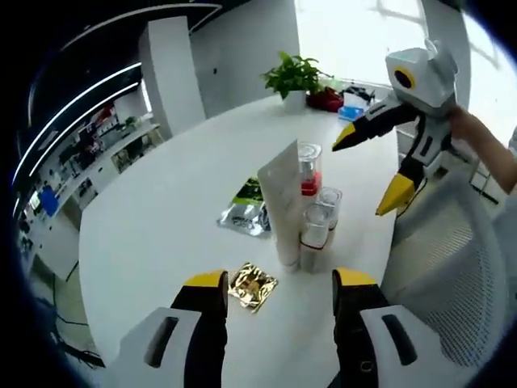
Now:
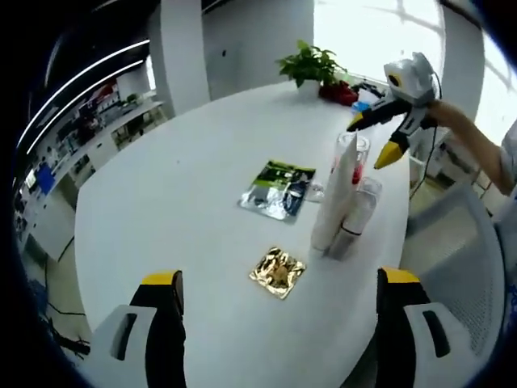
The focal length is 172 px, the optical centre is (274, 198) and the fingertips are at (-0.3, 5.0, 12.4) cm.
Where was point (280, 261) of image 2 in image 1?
[252, 276]
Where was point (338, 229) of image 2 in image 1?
[299, 244]
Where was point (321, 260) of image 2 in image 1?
[293, 274]
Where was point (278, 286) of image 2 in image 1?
[250, 300]
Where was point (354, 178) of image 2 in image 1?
[307, 190]
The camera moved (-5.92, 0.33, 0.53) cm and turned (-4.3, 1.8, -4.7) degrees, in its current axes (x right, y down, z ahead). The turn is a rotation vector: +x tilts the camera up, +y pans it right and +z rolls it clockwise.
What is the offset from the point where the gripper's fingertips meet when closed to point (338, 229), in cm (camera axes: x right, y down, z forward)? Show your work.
Same point in image 1: (299, 244)
Lens distortion: too large to triangulate
Depth ≈ 19.7 cm
Right of the camera ≈ 7.8 cm
Down from the camera ≈ 3.8 cm
Offset = (right, down, depth) − fingertips = (7.8, 3.8, 19.7) − (-0.3, 5.0, 12.4) = (8.1, -1.2, 7.3) cm
Between the fingers? no
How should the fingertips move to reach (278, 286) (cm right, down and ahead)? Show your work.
Same point in image 1: (250, 300)
Lens distortion: too large to triangulate
Depth ≈ 22.0 cm
Right of the camera ≈ 0.5 cm
Down from the camera ≈ 12.3 cm
Offset = (right, down, depth) − fingertips = (0.5, 12.3, 22.0) − (-0.3, 5.0, 12.4) = (0.8, 7.3, 9.6) cm
Between the fingers? no
